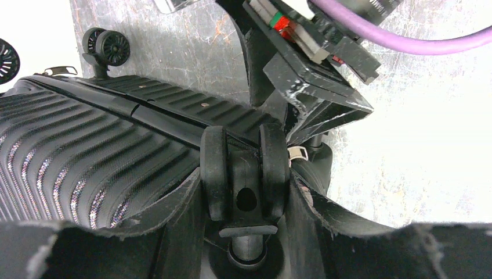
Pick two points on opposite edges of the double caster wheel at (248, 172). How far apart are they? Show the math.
Physical size ≈ 4.3 cm
Opposite edges: (200, 174), (289, 171)
Size in pixels = √((289 - 200)² + (174 - 171)²) = 89 px
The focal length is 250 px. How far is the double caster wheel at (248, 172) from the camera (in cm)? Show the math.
Distance = focal length × physical size / size in pixels = 250 × 4.3 / 89 = 12.1 cm
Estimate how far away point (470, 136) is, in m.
0.250
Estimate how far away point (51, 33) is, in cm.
43.7
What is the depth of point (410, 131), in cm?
27.1
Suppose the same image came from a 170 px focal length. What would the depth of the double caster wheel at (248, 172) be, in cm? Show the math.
Distance = focal length × physical size / size in pixels = 170 × 4.3 / 89 = 8.2 cm
